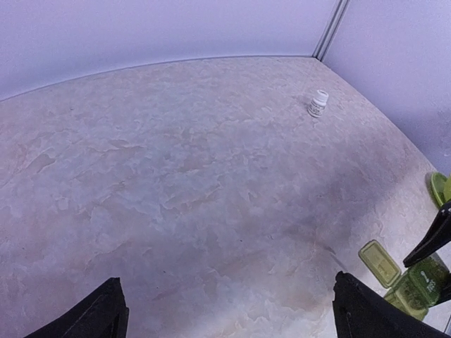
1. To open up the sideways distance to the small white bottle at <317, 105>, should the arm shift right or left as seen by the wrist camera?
left
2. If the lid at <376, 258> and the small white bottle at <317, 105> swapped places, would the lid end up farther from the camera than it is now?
yes
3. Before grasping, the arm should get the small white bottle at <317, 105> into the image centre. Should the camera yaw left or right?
right
